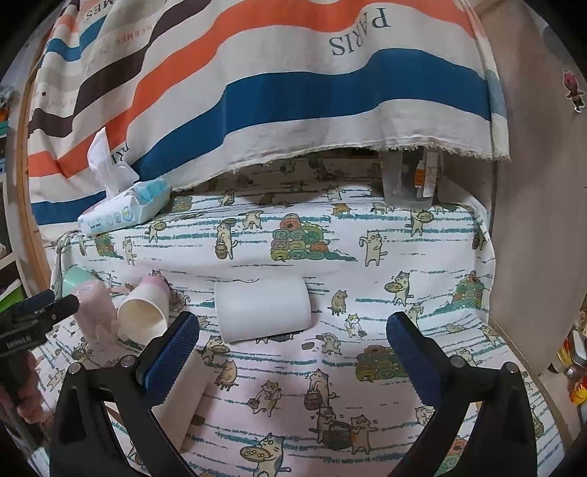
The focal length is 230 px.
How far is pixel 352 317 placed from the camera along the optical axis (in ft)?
1.047

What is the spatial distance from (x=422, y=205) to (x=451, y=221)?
0.187 feet

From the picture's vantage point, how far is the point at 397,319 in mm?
98

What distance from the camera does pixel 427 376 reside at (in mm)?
62

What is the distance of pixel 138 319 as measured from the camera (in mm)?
280

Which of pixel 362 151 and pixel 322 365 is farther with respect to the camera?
pixel 362 151

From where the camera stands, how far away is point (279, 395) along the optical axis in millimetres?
194

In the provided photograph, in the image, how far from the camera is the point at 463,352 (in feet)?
0.659

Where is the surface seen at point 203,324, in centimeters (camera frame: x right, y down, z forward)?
(-13.6, 11.6, 30.9)

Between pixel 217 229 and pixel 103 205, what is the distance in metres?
0.262

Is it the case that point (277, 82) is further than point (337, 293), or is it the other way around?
point (337, 293)

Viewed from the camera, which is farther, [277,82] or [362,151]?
[362,151]

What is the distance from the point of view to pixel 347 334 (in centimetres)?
29.4

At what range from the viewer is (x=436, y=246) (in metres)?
0.275

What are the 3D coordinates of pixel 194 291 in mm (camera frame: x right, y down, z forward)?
(-166, 74, 350)

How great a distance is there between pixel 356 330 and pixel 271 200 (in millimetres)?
239

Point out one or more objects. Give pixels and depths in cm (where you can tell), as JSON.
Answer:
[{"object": "plain white cup", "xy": [262, 308], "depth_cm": 25.0}, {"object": "wooden wall", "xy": [532, 220]}, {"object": "pale block", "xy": [183, 396]}, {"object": "clear container", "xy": [409, 180]}]

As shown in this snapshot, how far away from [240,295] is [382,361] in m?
0.185
